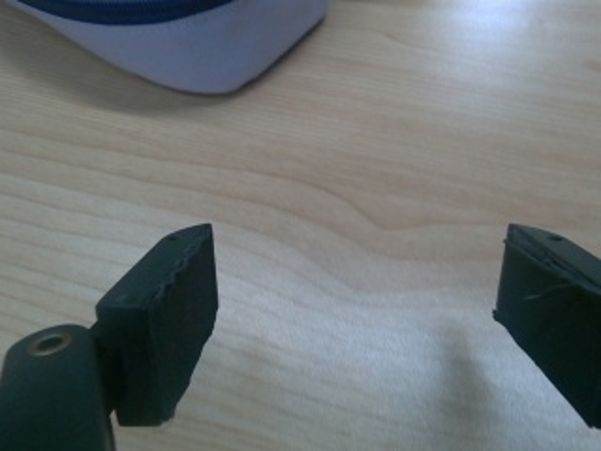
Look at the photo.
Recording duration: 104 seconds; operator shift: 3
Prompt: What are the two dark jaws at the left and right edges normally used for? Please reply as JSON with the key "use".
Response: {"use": "gripping and holding objects"}

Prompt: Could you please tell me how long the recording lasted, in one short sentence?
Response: The recording lasted 104 seconds.

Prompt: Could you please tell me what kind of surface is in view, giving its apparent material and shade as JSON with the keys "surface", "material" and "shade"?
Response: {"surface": "tabletop", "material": "wood or wood-effect", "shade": "light tan"}

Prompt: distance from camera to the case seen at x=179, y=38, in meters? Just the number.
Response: 0.157

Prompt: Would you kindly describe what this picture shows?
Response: Two dark gripper jaws reach in over a light wood-grain surface, with part of a pale item with a dark blue zip-like band at the top left.

